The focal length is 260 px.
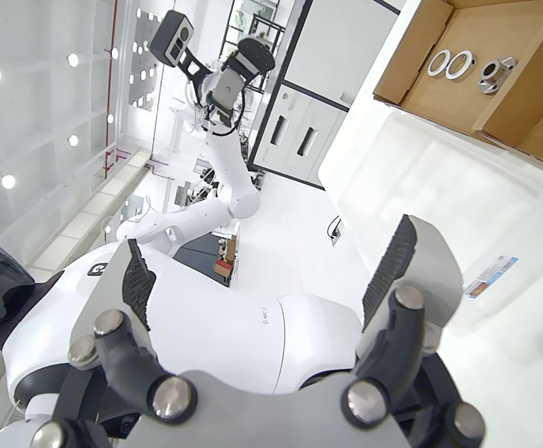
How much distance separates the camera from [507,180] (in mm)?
315

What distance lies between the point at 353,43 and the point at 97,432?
119.2 centimetres

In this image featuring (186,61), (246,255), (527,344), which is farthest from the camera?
(246,255)

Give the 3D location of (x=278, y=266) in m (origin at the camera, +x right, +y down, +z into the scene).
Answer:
(0.040, 0.532, 3.235)

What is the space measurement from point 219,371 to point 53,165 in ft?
22.047

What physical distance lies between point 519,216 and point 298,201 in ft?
9.695

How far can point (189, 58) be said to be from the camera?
0.408 meters

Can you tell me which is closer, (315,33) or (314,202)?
(315,33)

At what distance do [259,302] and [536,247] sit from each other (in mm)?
441

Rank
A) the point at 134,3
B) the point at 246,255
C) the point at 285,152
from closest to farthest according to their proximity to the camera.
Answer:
the point at 285,152
the point at 246,255
the point at 134,3

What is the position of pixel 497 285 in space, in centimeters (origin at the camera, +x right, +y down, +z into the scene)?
(27.0, 7.4, 29.6)

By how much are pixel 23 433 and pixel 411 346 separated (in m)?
0.451

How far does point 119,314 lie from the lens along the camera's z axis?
0.076 meters

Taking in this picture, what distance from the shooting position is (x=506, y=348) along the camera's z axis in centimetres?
26.8

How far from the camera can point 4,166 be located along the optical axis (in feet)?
13.497

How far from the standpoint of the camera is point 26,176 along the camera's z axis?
15.173 ft

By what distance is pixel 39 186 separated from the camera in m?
4.992

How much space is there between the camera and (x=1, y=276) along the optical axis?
1.362 ft

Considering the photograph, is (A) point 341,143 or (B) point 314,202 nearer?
(A) point 341,143

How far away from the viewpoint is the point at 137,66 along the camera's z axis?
6.082 meters

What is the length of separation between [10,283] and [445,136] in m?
0.795

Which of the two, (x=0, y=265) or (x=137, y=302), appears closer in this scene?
(x=137, y=302)

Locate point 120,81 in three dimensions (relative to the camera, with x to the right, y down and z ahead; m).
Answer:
(-3.745, -3.477, 6.110)
